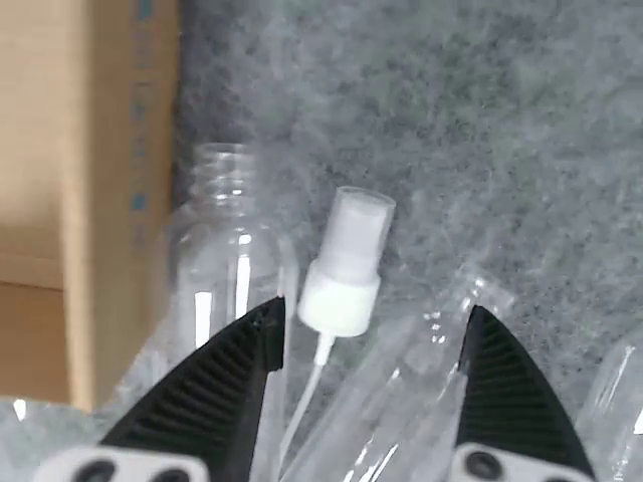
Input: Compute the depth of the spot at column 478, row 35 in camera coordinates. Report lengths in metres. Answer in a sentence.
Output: In this image, the depth of the spot at column 478, row 35 is roughly 0.128 metres.
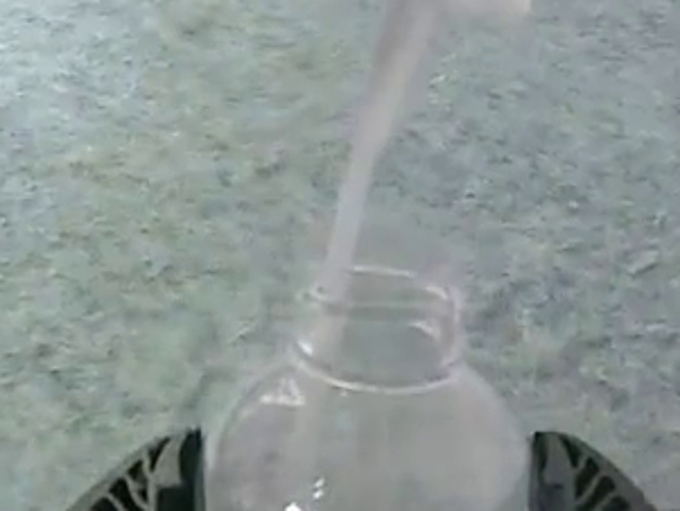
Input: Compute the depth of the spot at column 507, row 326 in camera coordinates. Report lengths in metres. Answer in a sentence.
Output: In this image, the depth of the spot at column 507, row 326 is roughly 0.315 metres.
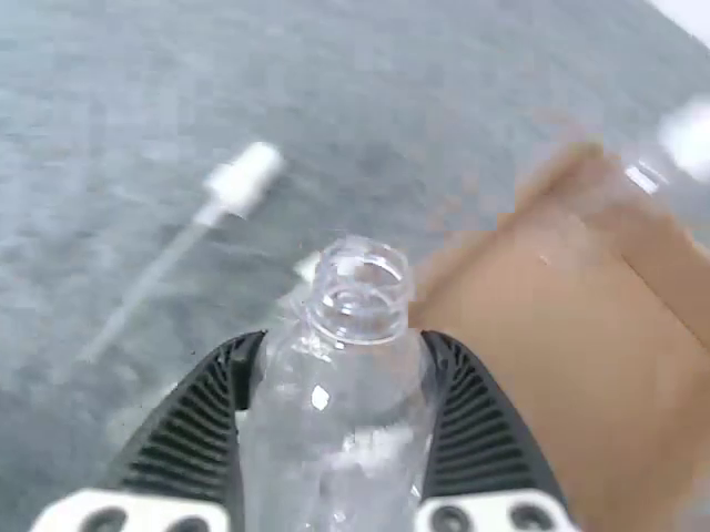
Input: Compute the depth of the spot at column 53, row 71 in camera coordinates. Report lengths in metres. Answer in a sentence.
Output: In this image, the depth of the spot at column 53, row 71 is roughly 0.339 metres.
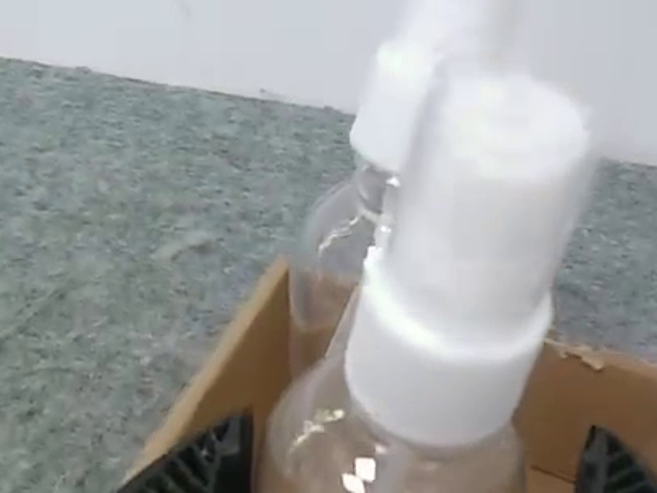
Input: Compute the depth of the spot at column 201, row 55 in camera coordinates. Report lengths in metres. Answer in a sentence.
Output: In this image, the depth of the spot at column 201, row 55 is roughly 0.399 metres.
